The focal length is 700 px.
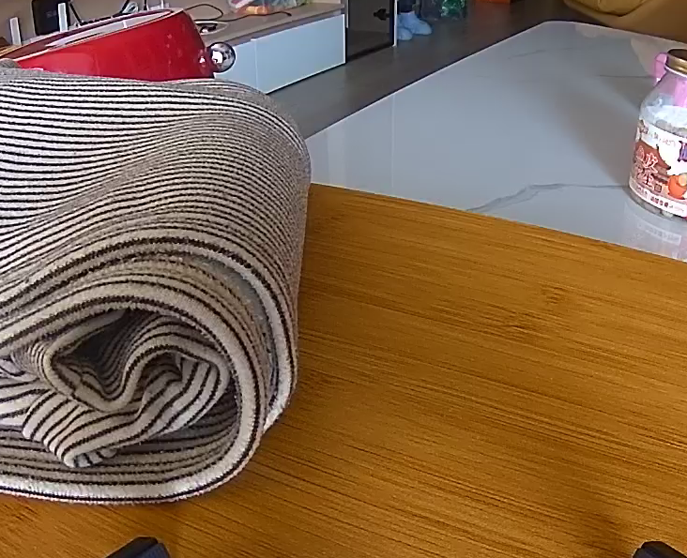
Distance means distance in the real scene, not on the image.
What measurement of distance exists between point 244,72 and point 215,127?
213.6 centimetres

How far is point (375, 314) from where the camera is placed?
9.51 inches

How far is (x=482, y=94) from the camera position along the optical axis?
0.917 meters

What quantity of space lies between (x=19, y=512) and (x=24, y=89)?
0.504 ft

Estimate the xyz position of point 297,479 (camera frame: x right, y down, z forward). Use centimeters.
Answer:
(-1.2, 5.2, 17.7)

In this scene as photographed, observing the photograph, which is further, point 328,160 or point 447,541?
point 328,160

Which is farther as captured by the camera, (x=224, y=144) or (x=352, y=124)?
(x=352, y=124)

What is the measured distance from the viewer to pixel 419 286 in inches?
10.12

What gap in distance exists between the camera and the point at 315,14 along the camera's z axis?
249.7 centimetres

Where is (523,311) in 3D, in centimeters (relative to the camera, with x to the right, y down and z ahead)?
(6.3, 1.1, 24.1)

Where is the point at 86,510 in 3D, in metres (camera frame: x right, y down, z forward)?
(-0.069, 0.059, 0.169)

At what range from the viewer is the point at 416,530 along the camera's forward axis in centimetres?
16.1

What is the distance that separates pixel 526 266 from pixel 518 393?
77 millimetres

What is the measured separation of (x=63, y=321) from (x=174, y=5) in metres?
2.391

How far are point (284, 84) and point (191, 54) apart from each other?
1.850 m

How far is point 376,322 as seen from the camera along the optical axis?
9.38 inches

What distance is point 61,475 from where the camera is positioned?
0.169 metres

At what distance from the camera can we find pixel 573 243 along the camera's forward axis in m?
0.284

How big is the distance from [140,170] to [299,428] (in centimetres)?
9.0

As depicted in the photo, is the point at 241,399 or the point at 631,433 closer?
the point at 241,399

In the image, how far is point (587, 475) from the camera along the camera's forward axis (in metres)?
0.173

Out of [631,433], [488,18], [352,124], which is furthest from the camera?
[488,18]

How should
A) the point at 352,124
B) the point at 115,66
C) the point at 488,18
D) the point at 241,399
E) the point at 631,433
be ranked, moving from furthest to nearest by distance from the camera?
the point at 488,18
the point at 352,124
the point at 115,66
the point at 631,433
the point at 241,399
